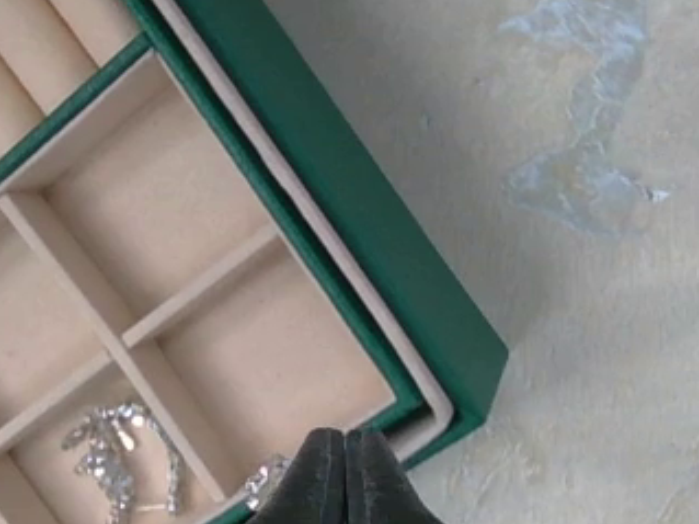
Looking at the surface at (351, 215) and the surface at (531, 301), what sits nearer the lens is the surface at (351, 215).
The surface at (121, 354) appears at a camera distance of 19.7 cm.
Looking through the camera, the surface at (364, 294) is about 17.7 cm away.
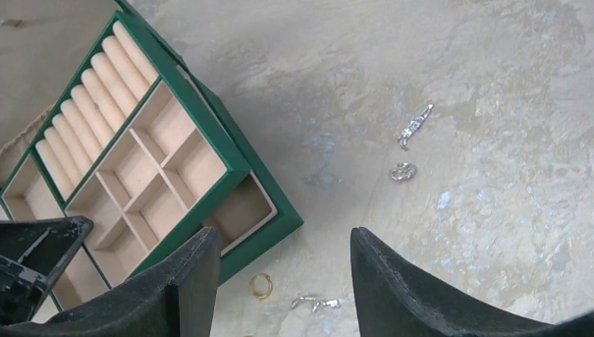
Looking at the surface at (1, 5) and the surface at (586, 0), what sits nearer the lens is the surface at (1, 5).
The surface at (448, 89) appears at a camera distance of 39.3 cm.
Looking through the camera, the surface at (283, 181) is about 41.6 cm away.
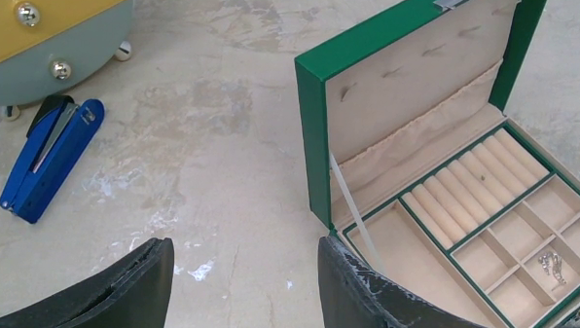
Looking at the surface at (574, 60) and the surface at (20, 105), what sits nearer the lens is the surface at (20, 105).
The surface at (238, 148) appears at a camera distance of 47.9 cm.
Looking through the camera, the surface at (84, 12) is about 42.3 cm away.
